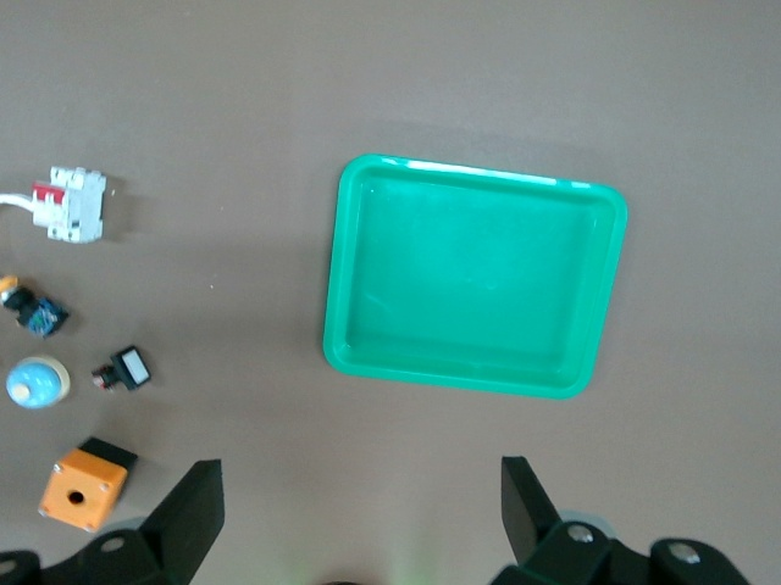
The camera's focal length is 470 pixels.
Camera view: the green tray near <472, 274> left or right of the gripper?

Right.

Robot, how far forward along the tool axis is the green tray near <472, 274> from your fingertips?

About 42.1 cm.

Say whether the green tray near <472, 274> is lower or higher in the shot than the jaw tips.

Higher.

